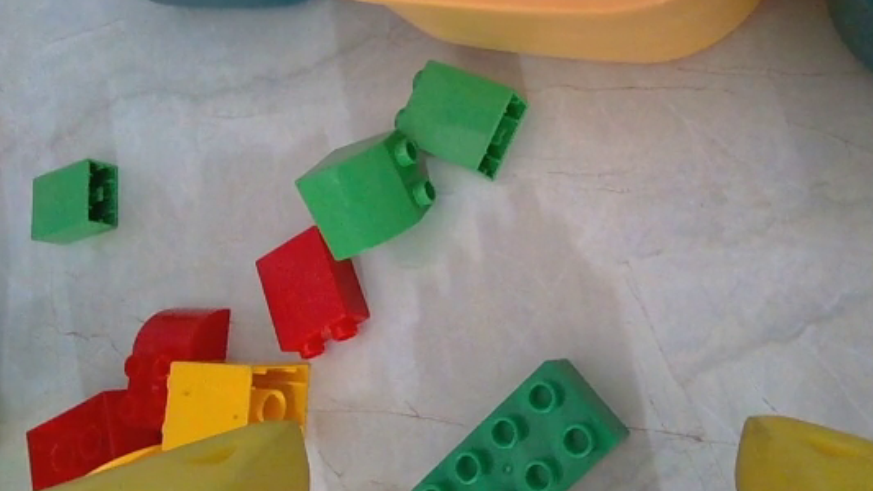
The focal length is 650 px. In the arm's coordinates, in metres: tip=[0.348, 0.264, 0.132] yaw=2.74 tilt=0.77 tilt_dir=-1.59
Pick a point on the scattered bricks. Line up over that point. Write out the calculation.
Scattered bricks: at (313, 292)
Where the gripper would land: (650, 408)
Offset right in the image ≈ -0.118 m
Offset up in the image ≈ 0.041 m
Image right, in the arm's axes = (cos(yaw), sin(yaw)) = (cos(2.74), sin(2.74)) = (-0.920, 0.391)
Image up, in the arm's axes = (-sin(yaw), cos(yaw)) = (-0.391, -0.920)
Move = offset right × image right + offset up × image up = -0.118 × (-0.920, 0.391) + 0.041 × (-0.391, -0.920) = (0.093, -0.084) m
Goal = tip + move = (0.348, 0.264) + (0.093, -0.084) = (0.441, 0.180) m
Distance to move = √(0.093² + (-0.084)²) = 0.125 m
Lined up already (within 0.02 m)? 0.125 ≥ 0.02, so no
